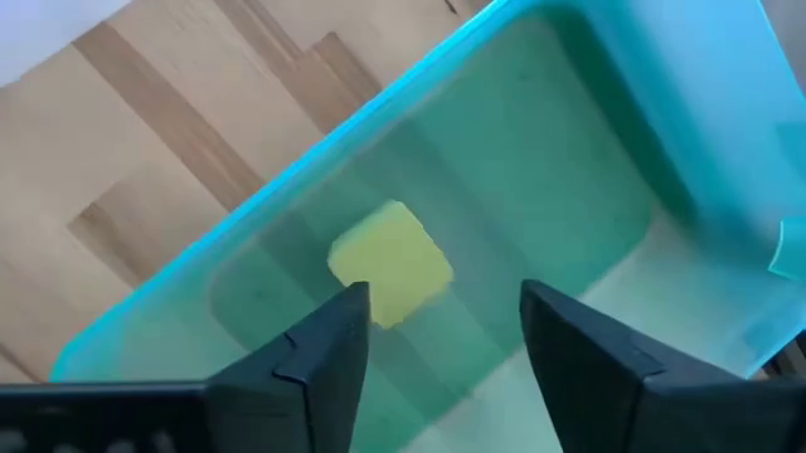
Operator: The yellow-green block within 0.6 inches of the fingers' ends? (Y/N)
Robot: N
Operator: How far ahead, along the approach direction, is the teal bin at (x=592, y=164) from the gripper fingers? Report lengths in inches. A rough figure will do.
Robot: About 3 inches, forward only.
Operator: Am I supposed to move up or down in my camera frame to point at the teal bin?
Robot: Needs to go up.
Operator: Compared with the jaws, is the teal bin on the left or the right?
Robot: Confirmed: right.
